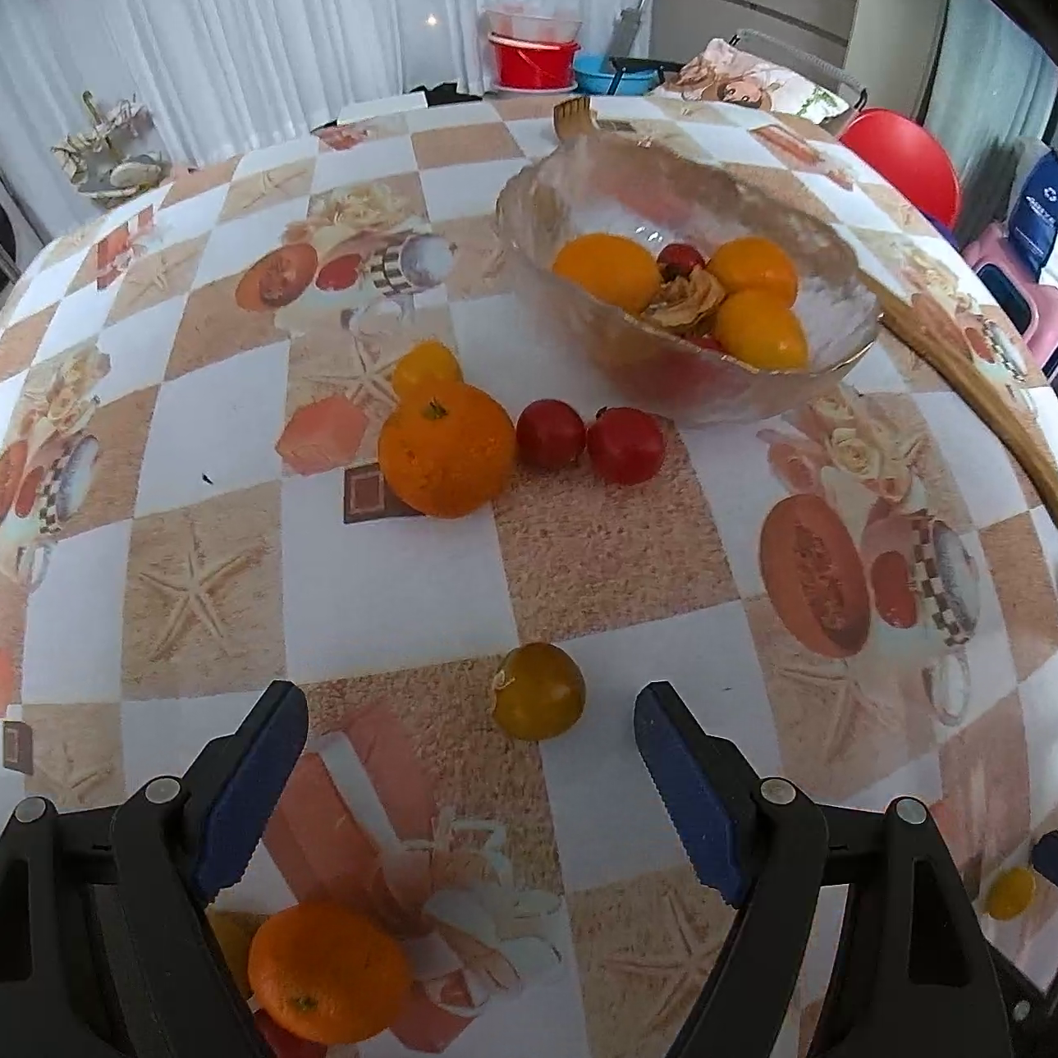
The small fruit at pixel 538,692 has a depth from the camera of 10.7 centimetres.
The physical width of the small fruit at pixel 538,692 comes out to 2.1 centimetres.
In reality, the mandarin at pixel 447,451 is 3.6 centimetres wide.
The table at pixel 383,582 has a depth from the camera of 13.9 centimetres.
